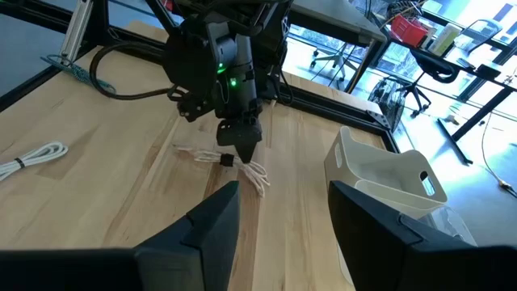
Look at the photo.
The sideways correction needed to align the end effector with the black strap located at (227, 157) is 71 mm to the left.
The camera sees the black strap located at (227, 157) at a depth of 432 mm.
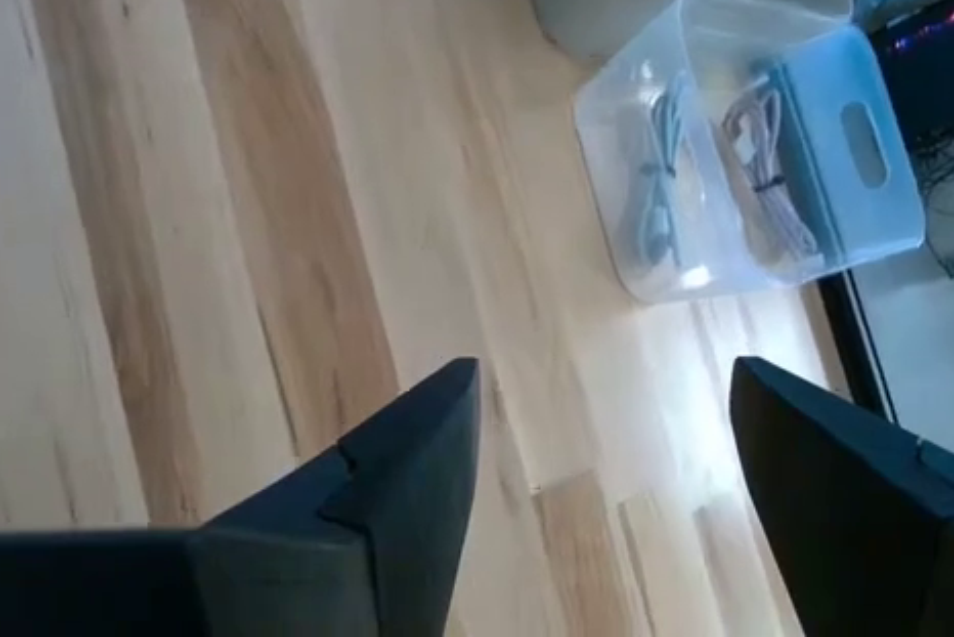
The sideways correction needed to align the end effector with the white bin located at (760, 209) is 118 mm to the right.
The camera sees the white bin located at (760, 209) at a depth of 415 mm.
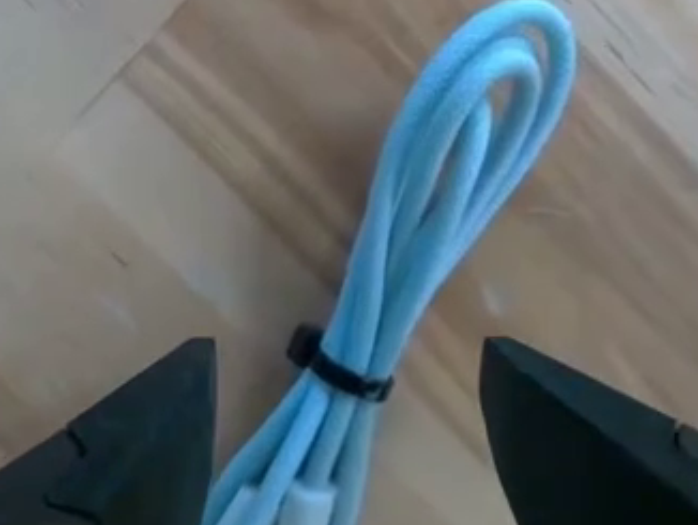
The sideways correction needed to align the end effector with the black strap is 8 mm to the left.
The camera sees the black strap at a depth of 112 mm.
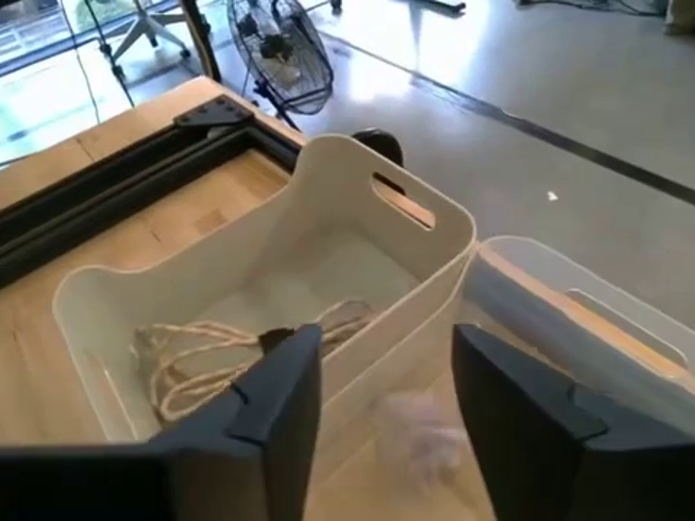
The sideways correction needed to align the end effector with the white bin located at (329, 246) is 26 mm to the left.
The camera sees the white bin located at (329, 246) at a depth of 342 mm.
